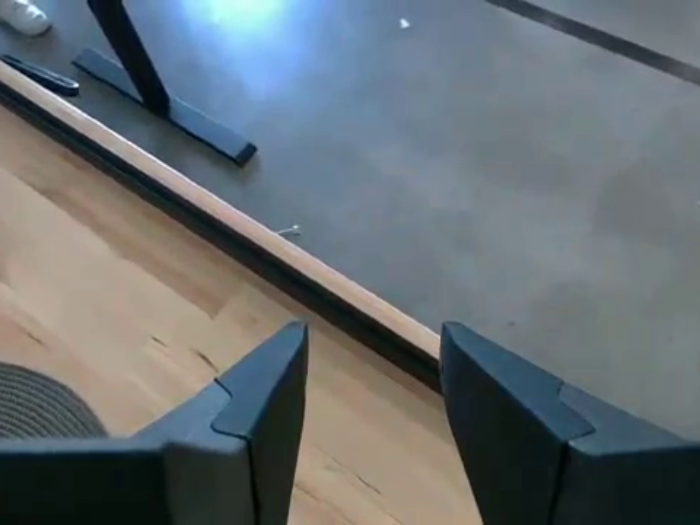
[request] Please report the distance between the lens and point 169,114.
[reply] The camera is 1440 mm from point 169,114.
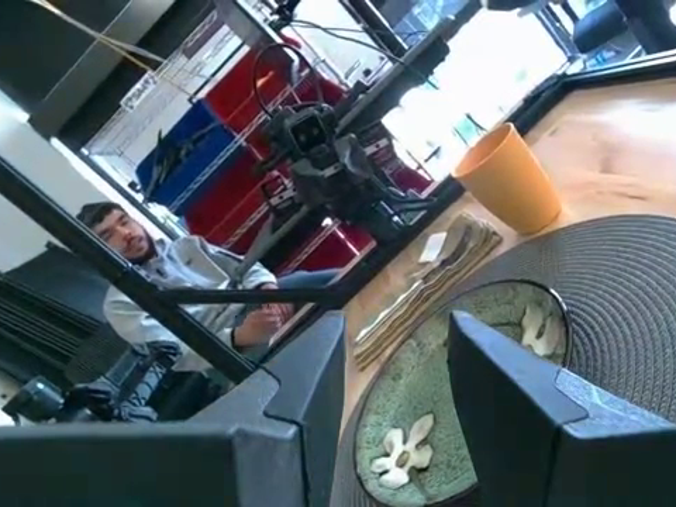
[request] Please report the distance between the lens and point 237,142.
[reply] The camera is 2461 mm from point 237,142.
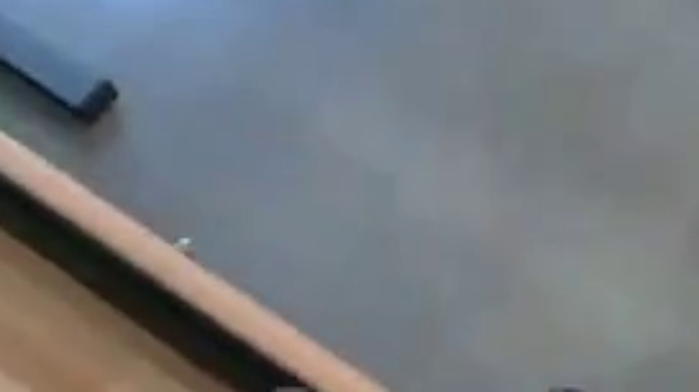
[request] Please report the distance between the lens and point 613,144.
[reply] The camera is 1488 mm from point 613,144.
